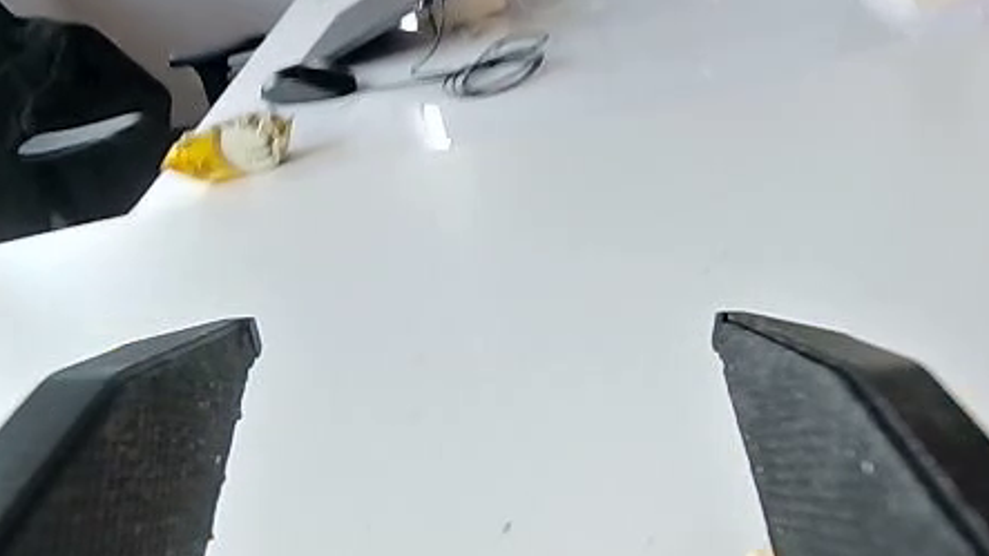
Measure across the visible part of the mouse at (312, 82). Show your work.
Physical size ~ 9.5 cm
Opposite edges: (263, 88), (354, 78)
Size in the image = sqrt((354 - 263)**2 + (88 - 78)**2) = 92 px
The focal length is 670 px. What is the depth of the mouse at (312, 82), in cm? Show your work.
Distance = focal length * physical size / size in the image = 670 * 9.5 / 92 = 69.2 cm
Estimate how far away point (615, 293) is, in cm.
32.5
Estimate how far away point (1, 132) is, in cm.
121.8
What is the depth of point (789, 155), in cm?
40.3
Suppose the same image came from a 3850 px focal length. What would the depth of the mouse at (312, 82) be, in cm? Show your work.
Distance = focal length * physical size / size in the image = 3850 * 9.5 / 92 = 397.6 cm
